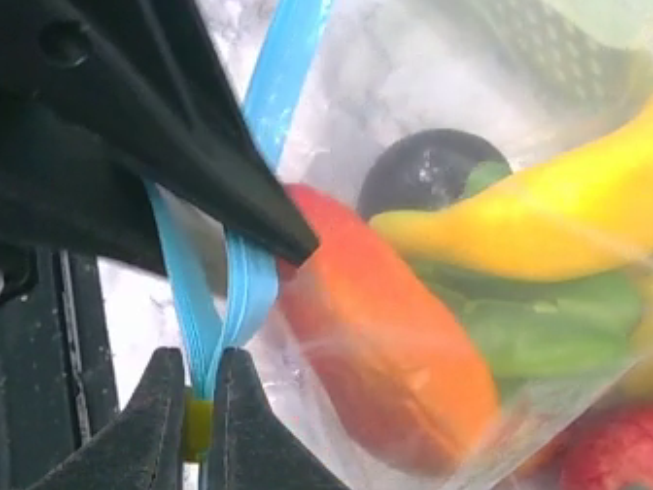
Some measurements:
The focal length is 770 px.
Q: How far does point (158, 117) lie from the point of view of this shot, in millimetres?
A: 143 mm
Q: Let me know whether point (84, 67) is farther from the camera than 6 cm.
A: yes
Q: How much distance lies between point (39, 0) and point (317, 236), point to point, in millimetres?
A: 82 mm
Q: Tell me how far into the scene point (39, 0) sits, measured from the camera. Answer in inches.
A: 4.6 in
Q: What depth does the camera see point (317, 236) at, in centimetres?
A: 17.6 cm
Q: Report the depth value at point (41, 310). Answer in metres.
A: 0.456 m
